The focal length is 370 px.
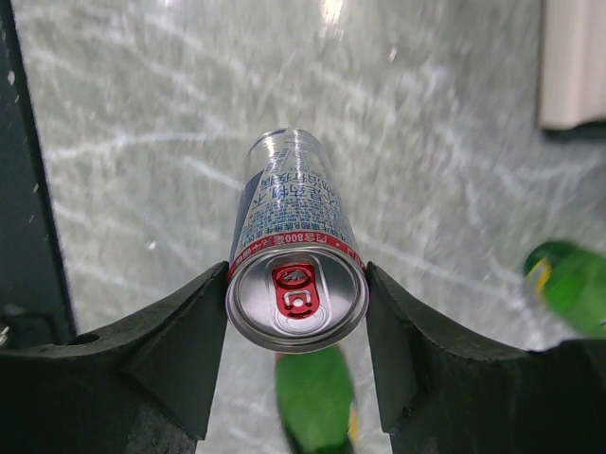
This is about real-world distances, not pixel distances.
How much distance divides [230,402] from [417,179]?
0.303 metres

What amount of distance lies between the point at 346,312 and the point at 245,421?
350mm

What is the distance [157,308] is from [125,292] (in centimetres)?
27.1

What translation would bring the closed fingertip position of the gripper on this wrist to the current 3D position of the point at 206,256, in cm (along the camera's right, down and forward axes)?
(-8.4, 0.9, 17.6)

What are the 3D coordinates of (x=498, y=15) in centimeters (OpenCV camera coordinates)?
(13.8, -15.3, 26.9)

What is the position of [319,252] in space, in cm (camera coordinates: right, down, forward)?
(0.3, 0.9, 12.2)

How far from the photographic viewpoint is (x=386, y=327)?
0.099m

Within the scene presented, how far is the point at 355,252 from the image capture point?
13.0cm

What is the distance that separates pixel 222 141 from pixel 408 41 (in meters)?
0.156

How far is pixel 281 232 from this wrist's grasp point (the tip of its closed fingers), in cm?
3.0

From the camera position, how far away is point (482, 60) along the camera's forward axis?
0.280 meters

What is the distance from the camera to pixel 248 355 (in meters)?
0.376

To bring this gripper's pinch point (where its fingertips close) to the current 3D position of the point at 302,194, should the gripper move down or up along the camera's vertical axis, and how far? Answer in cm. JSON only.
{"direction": "up", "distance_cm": 3.1}

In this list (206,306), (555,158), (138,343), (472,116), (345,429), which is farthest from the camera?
(555,158)

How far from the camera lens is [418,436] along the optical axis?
0.074 metres

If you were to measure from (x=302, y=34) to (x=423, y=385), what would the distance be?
10.03 inches

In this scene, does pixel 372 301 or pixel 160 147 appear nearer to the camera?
pixel 372 301

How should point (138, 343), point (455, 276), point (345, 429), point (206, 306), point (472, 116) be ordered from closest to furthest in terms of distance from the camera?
point (138, 343) < point (206, 306) < point (345, 429) < point (472, 116) < point (455, 276)

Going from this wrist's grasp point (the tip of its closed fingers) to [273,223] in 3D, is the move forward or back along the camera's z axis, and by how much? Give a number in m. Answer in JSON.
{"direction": "back", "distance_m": 0.019}

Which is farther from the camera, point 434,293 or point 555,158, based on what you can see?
point 434,293

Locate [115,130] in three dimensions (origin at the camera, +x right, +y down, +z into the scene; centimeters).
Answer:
(-14.4, -7.0, 27.4)

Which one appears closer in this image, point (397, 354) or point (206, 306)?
point (397, 354)

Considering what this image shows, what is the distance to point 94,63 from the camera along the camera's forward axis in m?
0.254

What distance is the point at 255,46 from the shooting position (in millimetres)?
261

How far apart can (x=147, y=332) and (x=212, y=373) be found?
0.047 meters

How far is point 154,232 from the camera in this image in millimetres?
310

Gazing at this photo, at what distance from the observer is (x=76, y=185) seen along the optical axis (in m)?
0.287
